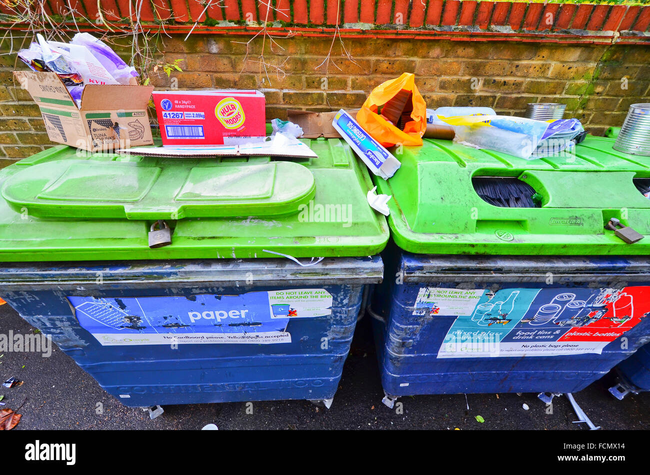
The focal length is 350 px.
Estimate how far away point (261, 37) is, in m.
1.650
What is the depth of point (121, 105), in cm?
128.1
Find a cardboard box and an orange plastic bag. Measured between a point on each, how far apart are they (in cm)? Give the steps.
Cardboard box: at (94, 115), depth ≈ 124.6 cm
Orange plastic bag: at (385, 126), depth ≈ 135.6 cm
Offset in the image plane ≈ 107.1 cm
Depth offset = 135.6 − 124.6 = 11.0 cm
Distance = √(offset in the image plane² + depth offset²) = √(107.1² + 11.0²) = 107.7 cm
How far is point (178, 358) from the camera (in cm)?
125.5
